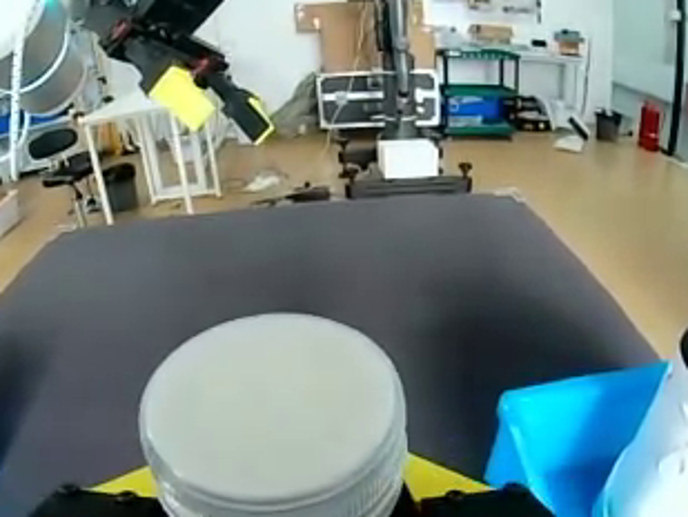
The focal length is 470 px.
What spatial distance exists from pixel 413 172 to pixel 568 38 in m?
2.860

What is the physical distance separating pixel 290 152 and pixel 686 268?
2.784 meters

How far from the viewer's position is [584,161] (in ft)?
10.394

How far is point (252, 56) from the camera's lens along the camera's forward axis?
3.837 m

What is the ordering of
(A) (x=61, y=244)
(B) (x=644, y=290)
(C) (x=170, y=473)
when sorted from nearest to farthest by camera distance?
(C) (x=170, y=473), (A) (x=61, y=244), (B) (x=644, y=290)

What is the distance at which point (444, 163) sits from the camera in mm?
3172

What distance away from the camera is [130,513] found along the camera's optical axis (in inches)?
3.09

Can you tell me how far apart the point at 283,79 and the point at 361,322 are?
3.957 metres

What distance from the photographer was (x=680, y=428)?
14.9 centimetres

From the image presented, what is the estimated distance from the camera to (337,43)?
11.807 ft

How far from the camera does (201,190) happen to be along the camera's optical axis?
9.448ft

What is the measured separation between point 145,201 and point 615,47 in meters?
4.563

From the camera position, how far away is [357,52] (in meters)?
3.578

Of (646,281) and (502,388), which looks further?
(646,281)

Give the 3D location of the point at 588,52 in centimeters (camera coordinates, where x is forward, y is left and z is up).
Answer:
(395.8, -247.7, 209.2)

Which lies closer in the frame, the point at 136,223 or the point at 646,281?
the point at 136,223

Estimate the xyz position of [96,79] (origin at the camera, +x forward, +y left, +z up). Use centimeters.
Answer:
(361.0, 218.4, 165.8)

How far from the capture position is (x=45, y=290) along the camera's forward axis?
468 mm

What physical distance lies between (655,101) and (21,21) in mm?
4678

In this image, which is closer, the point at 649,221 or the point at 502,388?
the point at 502,388

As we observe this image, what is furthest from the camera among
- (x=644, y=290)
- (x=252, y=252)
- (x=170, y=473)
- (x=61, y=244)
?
(x=644, y=290)

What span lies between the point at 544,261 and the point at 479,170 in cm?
269.5

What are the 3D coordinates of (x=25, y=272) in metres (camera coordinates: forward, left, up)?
(0.509, 0.409, -0.013)
